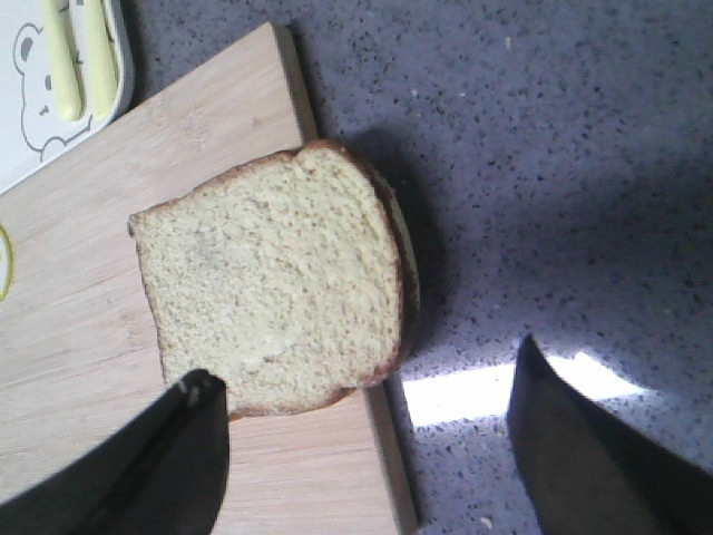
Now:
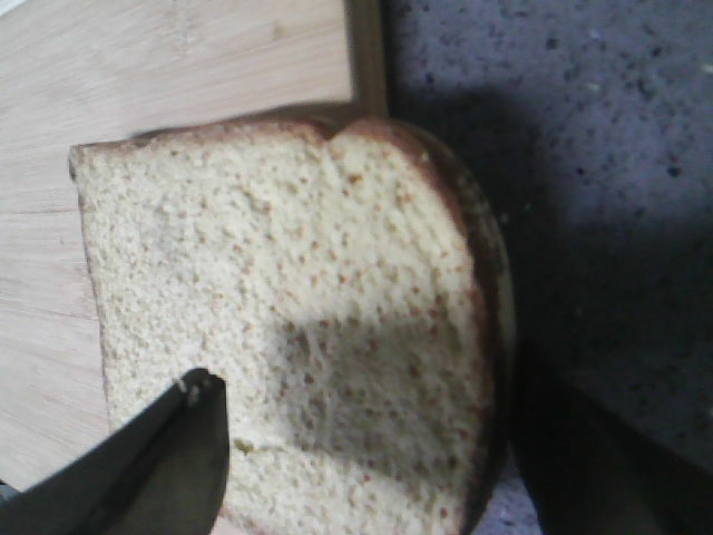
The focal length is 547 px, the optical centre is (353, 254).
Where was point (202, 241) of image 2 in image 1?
[228, 238]
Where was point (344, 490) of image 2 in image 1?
[336, 347]
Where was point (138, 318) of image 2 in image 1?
[187, 309]
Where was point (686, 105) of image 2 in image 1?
[459, 112]
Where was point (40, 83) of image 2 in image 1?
[88, 196]
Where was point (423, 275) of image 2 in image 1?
[354, 206]
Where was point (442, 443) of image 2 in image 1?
[381, 288]
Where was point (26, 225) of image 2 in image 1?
[75, 302]
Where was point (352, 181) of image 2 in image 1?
[311, 172]
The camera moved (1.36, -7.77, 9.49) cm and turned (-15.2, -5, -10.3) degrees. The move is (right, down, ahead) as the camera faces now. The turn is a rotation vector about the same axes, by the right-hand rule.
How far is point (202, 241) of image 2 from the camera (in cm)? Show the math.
Same point in image 1: (228, 238)
Lens distortion: small
Corrected for the turn = (228, 238) rotated by (15.2, 5, 10.3) degrees = (291, 71)
Shift in y = 71 - 241 = -170 px
Pixels from centre = 71 - 254 = -183 px
Depth = (focal length * move down - pixels from centre * move ahead) / shift = (547 * (-7.77) - (-183) * 9.49) / (-170) = (-4250.19 - (-1736.67)) / (-170) = -2513.52 / (-170) = 14.8 cm
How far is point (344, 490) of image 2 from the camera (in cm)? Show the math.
Same point in image 1: (336, 347)
Lens distortion: small
Corrected for the turn = (336, 347) rotated by (15.2, 5, 10.3) degrees = (381, 201)
Shift in y = 201 - 490 = -289 px
Pixels from centre = 201 - 254 = -53 px
Depth = (focal length * move down - pixels from centre * move ahead) / shift = (547 * (-7.77) - (-53) * 9.49) / (-289) = (-4250.19 - (-502.97)) / (-289) = -3747.22 / (-289) = 13.0 cm
